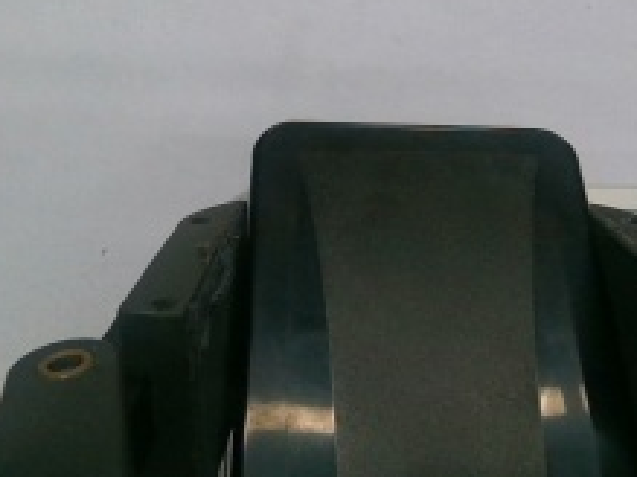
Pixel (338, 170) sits 9.1 centimeters from the camera.
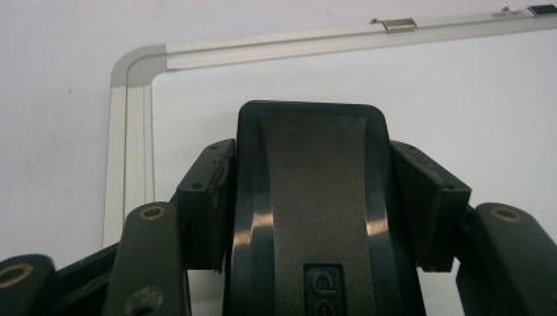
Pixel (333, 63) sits 14.9 centimeters from the camera.
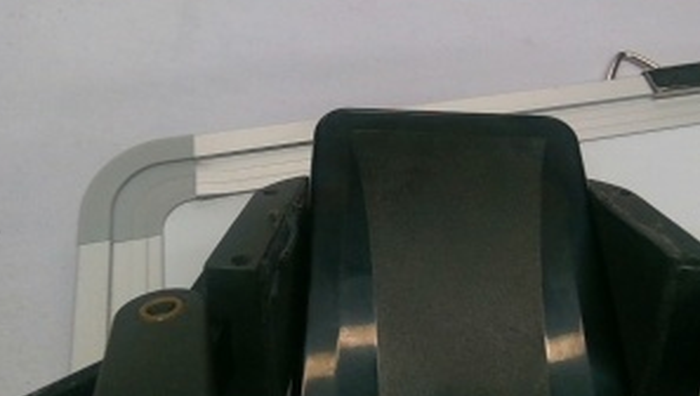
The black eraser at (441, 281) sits 7.5 centimeters from the camera.
